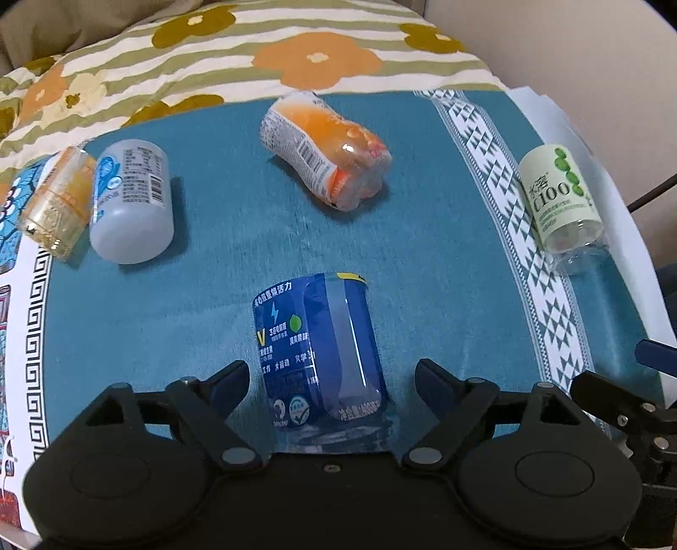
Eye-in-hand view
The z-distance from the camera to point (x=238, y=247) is 21.5 centimeters.
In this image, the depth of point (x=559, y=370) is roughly 20.4 centimeters.
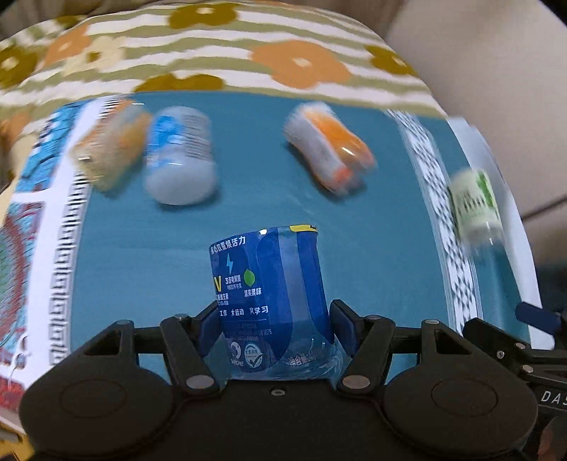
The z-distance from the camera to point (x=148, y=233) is 22.2 centimeters.
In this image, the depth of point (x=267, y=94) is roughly 56.1 centimeters.
